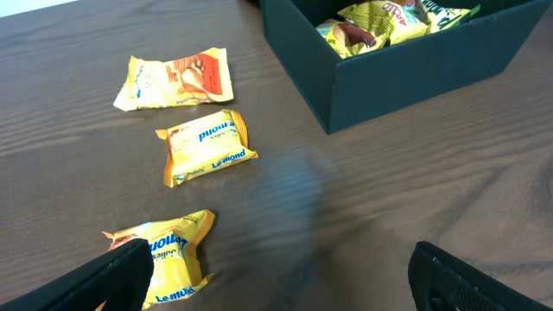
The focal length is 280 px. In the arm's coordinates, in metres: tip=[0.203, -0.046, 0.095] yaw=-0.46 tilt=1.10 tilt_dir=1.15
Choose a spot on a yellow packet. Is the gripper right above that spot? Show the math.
Yellow packet: pixel (187, 81)
Spot straight below the gripper: (289, 307)
Error right in the image ≈ -0.098 m
Error up in the image ≈ 0.197 m
Image right, in the arm's axes = (cos(yaw), sin(yaw)) = (cos(-0.46), sin(-0.46)) = (0.896, -0.444)
Image up, in the arm's axes = (-sin(yaw), cos(yaw)) = (0.444, 0.896)
Move = error right · image right + error up · image up = -0.098 · (0.896, -0.444) + 0.197 · (0.444, 0.896) = (0.000, 0.220) m
Goal = tip + move = (0.203, -0.046) + (0.000, 0.220) = (0.203, 0.174) m
Distance to move = √(0.000² + 0.220²) = 0.220 m
Lined up (within 0.02 m)? 0.220 ≥ 0.02, so no
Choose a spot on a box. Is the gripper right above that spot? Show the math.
Box: pixel (358, 87)
Spot straight below the gripper: (289, 307)
Error right in the image ≈ 0.060 m
Error up in the image ≈ 0.149 m
Image right, in the arm's axes = (cos(yaw), sin(yaw)) = (cos(-0.46), sin(-0.46)) = (0.896, -0.444)
Image up, in the arm's axes = (-sin(yaw), cos(yaw)) = (0.444, 0.896)
Move = error right · image right + error up · image up = 0.060 · (0.896, -0.444) + 0.149 · (0.444, 0.896) = (0.120, 0.107) m
Goal = tip + move = (0.203, -0.046) + (0.120, 0.107) = (0.323, 0.061) m
Distance to move = √(0.120² + 0.107²) = 0.161 m
Lined up (within 0.02 m)? 0.161 ≥ 0.02, so no
